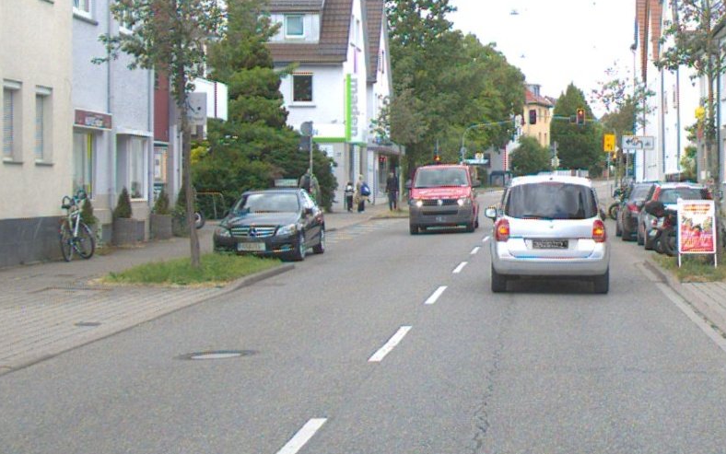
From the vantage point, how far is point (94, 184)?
3264 centimetres

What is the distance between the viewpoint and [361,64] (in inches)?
3066

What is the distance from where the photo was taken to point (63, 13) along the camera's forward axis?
96.0ft

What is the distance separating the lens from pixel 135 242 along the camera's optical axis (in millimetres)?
33553

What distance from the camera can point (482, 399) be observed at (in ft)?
35.1

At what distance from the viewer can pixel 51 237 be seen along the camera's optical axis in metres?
28.7

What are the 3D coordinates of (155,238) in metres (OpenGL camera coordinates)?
(-4.88, -0.23, -36.62)

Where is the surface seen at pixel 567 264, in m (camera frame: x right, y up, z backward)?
(2.70, -0.49, -19.64)

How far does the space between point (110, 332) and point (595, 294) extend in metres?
7.23

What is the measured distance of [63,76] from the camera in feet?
96.0

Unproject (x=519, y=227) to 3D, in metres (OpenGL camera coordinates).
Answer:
(2.09, 0.00, -19.86)

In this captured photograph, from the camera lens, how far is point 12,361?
14.3 m

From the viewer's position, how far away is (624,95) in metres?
57.4
